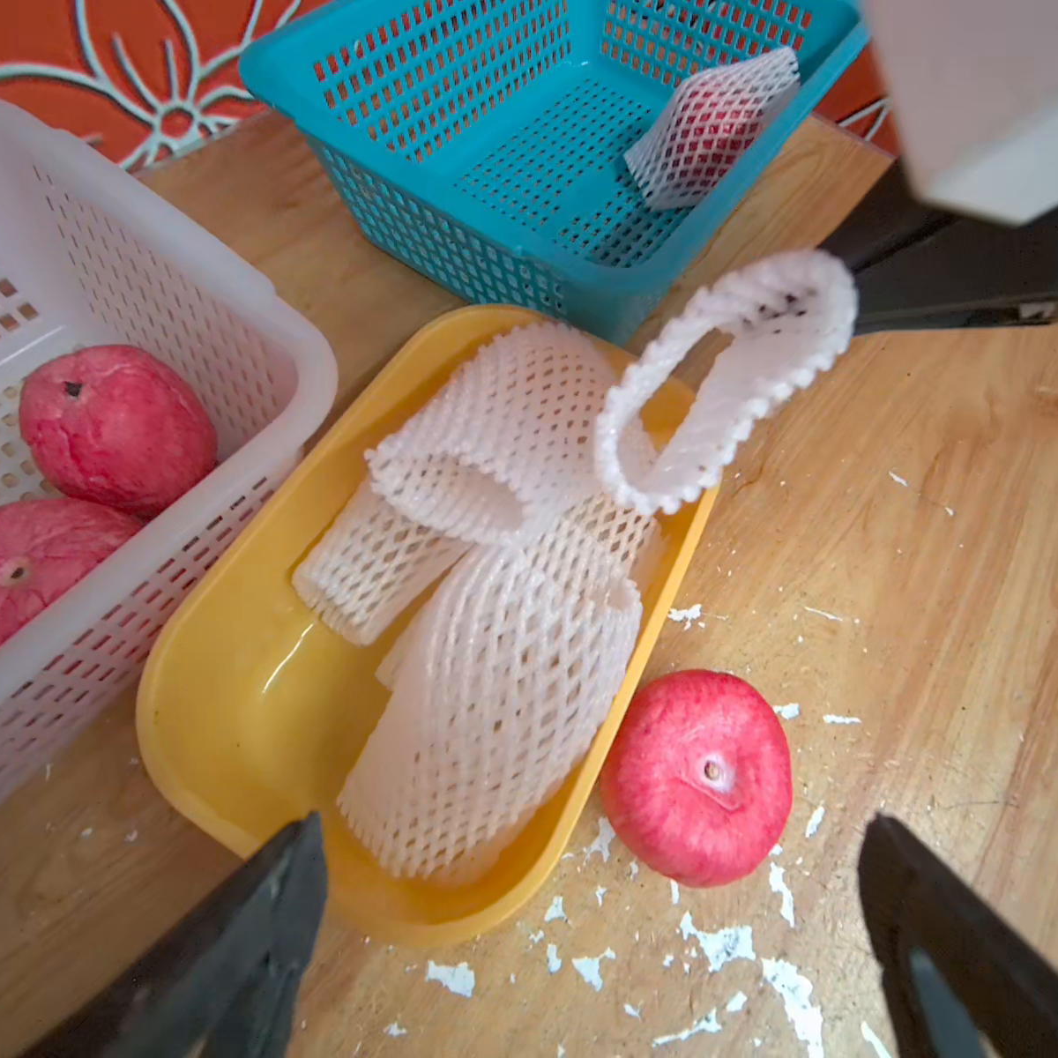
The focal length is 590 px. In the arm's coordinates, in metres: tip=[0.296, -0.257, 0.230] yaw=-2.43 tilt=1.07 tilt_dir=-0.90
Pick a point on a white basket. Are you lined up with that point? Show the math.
White basket: at (286, 349)
Where the gripper would land if it went straight down: (560, 912)
Error right in the picture ≈ -0.126 m
Error up in the picture ≈ 0.186 m
Picture right, in the arm's axes = (cos(yaw), sin(yaw)) = (cos(-2.43), sin(-2.43)) = (-0.757, -0.653)
Picture up, in the arm's axes = (-sin(yaw), cos(yaw)) = (0.653, -0.757)
Move = error right × picture right + error up × picture up = -0.126 × (-0.757, -0.653) + 0.186 × (0.653, -0.757) = (0.217, -0.059) m
Goal = tip + move = (0.296, -0.257) + (0.217, -0.059) = (0.513, -0.316) m
Length of the move = √(0.217² + (-0.059)²) = 0.225 m
Lined up (within 0.02 m)? 0.225 ≥ 0.02, so no
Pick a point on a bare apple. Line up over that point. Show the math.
Bare apple: at (695, 778)
Where the gripper would land if it went straight down: (560, 912)
Error right in the picture ≈ 0.052 m
Error up in the picture ≈ 0.041 m
Picture right, in the arm's axes = (cos(yaw), sin(yaw)) = (cos(-2.43), sin(-2.43)) = (-0.757, -0.653)
Picture up, in the arm's axes = (-sin(yaw), cos(yaw)) = (0.653, -0.757)
Move = error right × picture right + error up × picture up = 0.052 × (-0.757, -0.653) + 0.041 × (0.653, -0.757) = (-0.013, -0.065) m
Goal = tip + move = (0.296, -0.257) + (-0.013, -0.065) = (0.283, -0.322) m
Length of the move = √((-0.013)² + (-0.065)²) = 0.066 m
Lined up before moving (within 0.02 m)? 0.066 ≥ 0.02, so no
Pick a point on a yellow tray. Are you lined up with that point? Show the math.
Yellow tray: at (250, 695)
Where the gripper would land if it went straight down: (560, 912)
Error right in the picture ≈ -0.147 m
Error up in the picture ≈ 0.079 m
Picture right, in the arm's axes = (cos(yaw), sin(yaw)) = (cos(-2.43), sin(-2.43)) = (-0.757, -0.653)
Picture up, in the arm's axes = (-sin(yaw), cos(yaw)) = (0.653, -0.757)
Move = error right × picture right + error up × picture up = -0.147 × (-0.757, -0.653) + 0.079 × (0.653, -0.757) = (0.163, 0.036) m
Goal = tip + move = (0.296, -0.257) + (0.163, 0.036) = (0.459, -0.221) m
Length of the move = √(0.163² + 0.036²) = 0.167 m
Lined up (within 0.02 m)? 0.167 ≥ 0.02, so no
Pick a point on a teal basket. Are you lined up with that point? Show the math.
Teal basket: at (470, 246)
Where the gripper would land if it went straight down: (560, 912)
Error right in the picture ≈ -0.061 m
Error up in the picture ≈ 0.293 m
Picture right, in the arm's axes = (cos(yaw), sin(yaw)) = (cos(-2.43), sin(-2.43)) = (-0.757, -0.653)
Picture up, in the arm's axes = (-sin(yaw), cos(yaw)) = (0.653, -0.757)
Move = error right × picture right + error up × picture up = -0.061 × (-0.757, -0.653) + 0.293 × (0.653, -0.757) = (0.238, -0.182) m
Goal = tip + move = (0.296, -0.257) + (0.238, -0.182) = (0.534, -0.439) m
Length of the move = √(0.238² + (-0.182)²) = 0.300 m
Lined up (within 0.02 m)? 0.300 ≥ 0.02, so no
